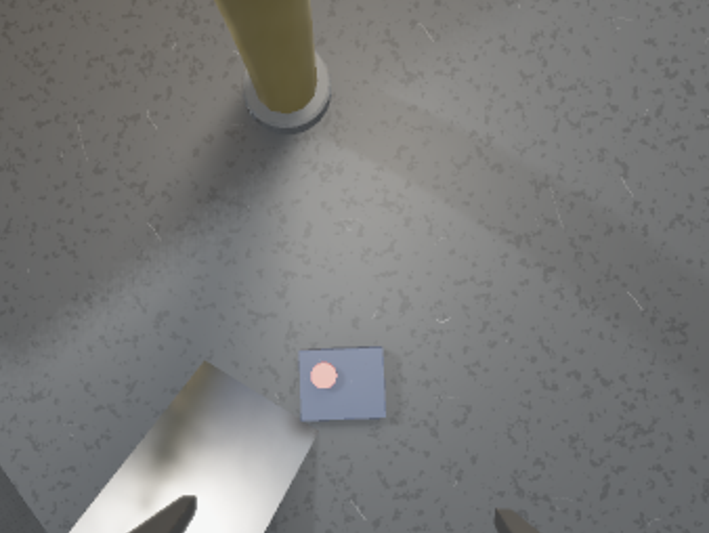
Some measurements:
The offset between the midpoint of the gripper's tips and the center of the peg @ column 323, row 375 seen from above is 0.017 metres.
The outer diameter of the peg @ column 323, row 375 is 0.023 metres.
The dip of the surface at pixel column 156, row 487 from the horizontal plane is 33 deg.
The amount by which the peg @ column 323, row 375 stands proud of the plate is 0.011 metres.
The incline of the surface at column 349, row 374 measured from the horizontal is 0 deg.
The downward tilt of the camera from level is 83 deg.
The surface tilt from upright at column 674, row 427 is 90 deg.
